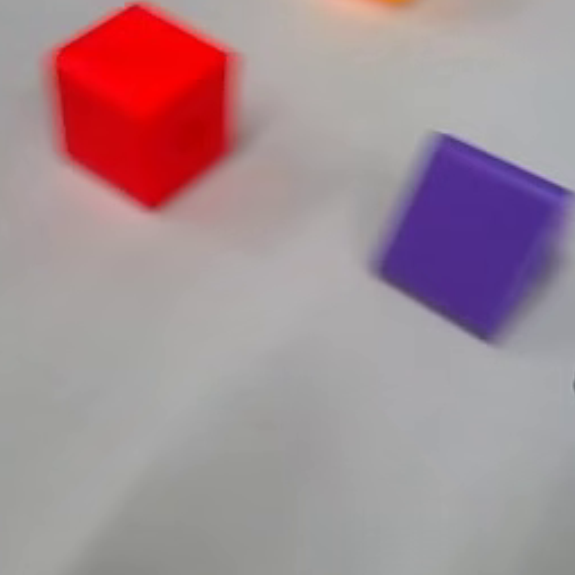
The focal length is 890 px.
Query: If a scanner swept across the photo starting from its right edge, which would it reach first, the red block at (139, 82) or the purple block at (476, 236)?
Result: The purple block.
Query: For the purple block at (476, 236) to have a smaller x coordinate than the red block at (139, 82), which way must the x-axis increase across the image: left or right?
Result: Left.
